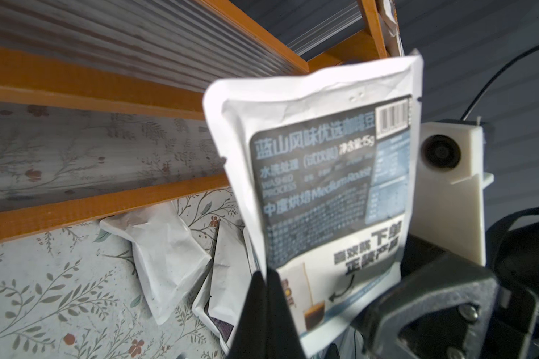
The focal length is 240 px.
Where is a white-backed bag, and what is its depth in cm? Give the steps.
Location: (171, 260)
Edge pixels: (136, 210), (186, 294)
Apparent span = √((186 − 136)² + (294 − 210)²) = 98 px
Actual span ≈ 10.9 cm
Depth = focal length × actual span / apparent span = 240 × 10.9 / 98 = 26.7 cm
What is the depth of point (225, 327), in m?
0.319
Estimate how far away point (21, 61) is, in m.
0.101
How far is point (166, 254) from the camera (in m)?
0.281
